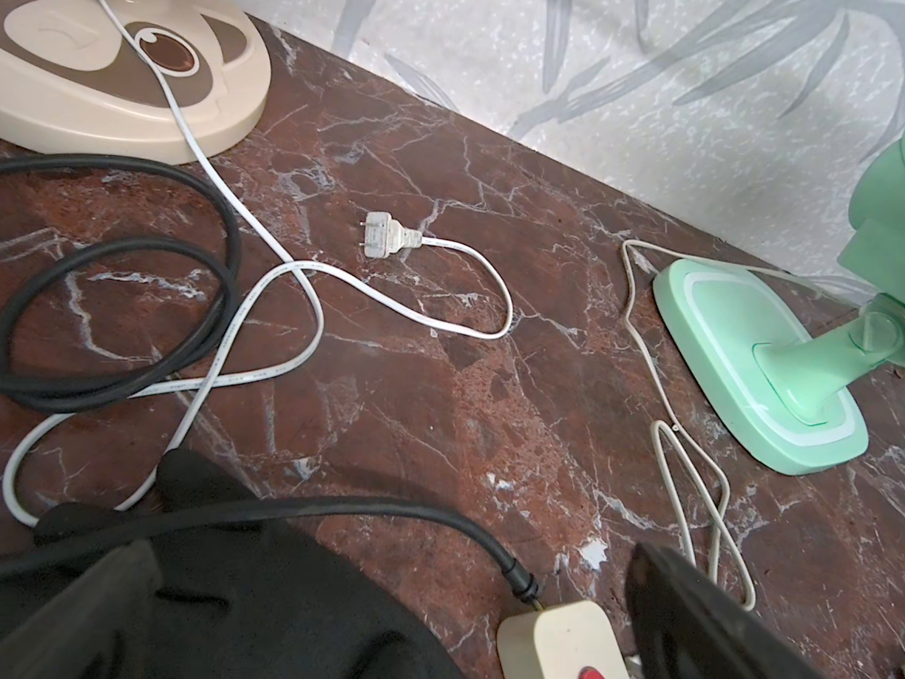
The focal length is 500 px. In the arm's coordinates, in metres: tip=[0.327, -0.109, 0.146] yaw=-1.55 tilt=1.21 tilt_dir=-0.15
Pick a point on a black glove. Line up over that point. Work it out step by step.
Black glove: pixel (286, 649)
Where the gripper would land: (251, 652)
Error right in the picture ≈ 0.013 m
Error up in the picture ≈ 0.002 m
Picture right, in the arm's axes = (cos(yaw), sin(yaw)) = (cos(-1.55), sin(-1.55)) = (0.021, -1.000)
Picture up, in the arm's axes = (-sin(yaw), cos(yaw)) = (1.000, 0.021)
Move = error right * picture right + error up * picture up = 0.013 * (0.021, -1.000) + 0.002 * (1.000, 0.021) = (0.002, -0.013) m
Goal = tip + move = (0.327, -0.109) + (0.002, -0.013) = (0.329, -0.122) m
Length of the move = sqrt(0.002^2 + (-0.013)^2) = 0.013 m
Lined up before the move (within 0.02 m)? 0.013 < 0.02, so yes
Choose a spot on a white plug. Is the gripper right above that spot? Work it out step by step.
White plug: pixel (390, 235)
Where the gripper would land: (251, 652)
Error right in the picture ≈ 0.051 m
Error up in the picture ≈ 0.215 m
Picture right, in the arm's axes = (cos(yaw), sin(yaw)) = (cos(-1.55), sin(-1.55)) = (0.021, -1.000)
Picture up, in the arm's axes = (-sin(yaw), cos(yaw)) = (1.000, 0.021)
Move = error right * picture right + error up * picture up = 0.051 * (0.021, -1.000) + 0.215 * (1.000, 0.021) = (0.216, -0.046) m
Goal = tip + move = (0.327, -0.109) + (0.216, -0.046) = (0.543, -0.155) m
Length of the move = sqrt(0.216^2 + (-0.046)^2) = 0.221 m
Lined up (within 0.02 m)? 0.221 >= 0.02, so no
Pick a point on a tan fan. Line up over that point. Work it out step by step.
Tan fan: pixel (5, 35)
Where the gripper would land: (251, 652)
Error right in the picture ≈ -0.186 m
Error up in the picture ≈ 0.256 m
Picture right, in the arm's axes = (cos(yaw), sin(yaw)) = (cos(-1.55), sin(-1.55)) = (0.021, -1.000)
Picture up, in the arm's axes = (-sin(yaw), cos(yaw)) = (1.000, 0.021)
Move = error right * picture right + error up * picture up = -0.186 * (0.021, -1.000) + 0.256 * (1.000, 0.021) = (0.252, 0.191) m
Goal = tip + move = (0.327, -0.109) + (0.252, 0.191) = (0.579, 0.082) m
Length of the move = sqrt(0.252^2 + 0.191^2) = 0.316 m
Lined up before the move (within 0.02 m)? 0.316 >= 0.02, so no
